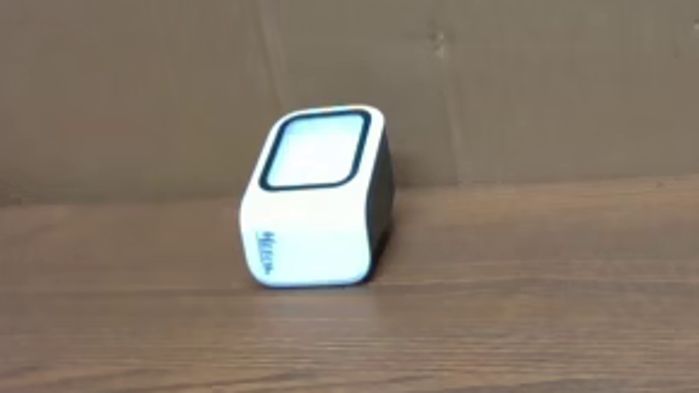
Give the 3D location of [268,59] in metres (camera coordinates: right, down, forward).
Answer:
(-0.065, -0.114, 0.668)

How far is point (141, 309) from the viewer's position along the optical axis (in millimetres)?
563

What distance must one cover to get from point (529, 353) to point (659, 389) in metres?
0.075

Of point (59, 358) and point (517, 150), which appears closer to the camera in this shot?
point (59, 358)

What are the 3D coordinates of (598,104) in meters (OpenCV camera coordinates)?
(0.193, -0.071, 0.587)

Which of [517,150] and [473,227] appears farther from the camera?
[517,150]

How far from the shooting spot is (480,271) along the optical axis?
1.692ft

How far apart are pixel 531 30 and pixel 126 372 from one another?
37.0cm

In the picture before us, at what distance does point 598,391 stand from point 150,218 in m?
0.463

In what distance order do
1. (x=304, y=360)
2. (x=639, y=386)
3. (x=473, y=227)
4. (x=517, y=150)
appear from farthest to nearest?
(x=517, y=150) → (x=473, y=227) → (x=304, y=360) → (x=639, y=386)

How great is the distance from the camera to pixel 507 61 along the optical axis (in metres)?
0.598

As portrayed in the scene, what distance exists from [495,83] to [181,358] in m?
0.310

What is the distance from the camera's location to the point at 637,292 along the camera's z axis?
1.485ft

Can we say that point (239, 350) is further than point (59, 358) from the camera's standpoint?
No

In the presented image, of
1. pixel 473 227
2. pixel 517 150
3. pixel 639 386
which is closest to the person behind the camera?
pixel 639 386

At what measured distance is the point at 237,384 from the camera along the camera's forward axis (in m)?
0.453

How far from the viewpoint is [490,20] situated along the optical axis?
590 mm

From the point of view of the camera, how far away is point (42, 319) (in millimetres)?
578

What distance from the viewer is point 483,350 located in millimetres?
432

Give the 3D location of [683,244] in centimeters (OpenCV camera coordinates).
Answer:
(21.9, 3.2, 49.1)

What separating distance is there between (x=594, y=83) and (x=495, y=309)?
21.5 cm

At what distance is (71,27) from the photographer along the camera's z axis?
0.725 metres

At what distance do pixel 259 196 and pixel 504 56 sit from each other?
21.8 cm
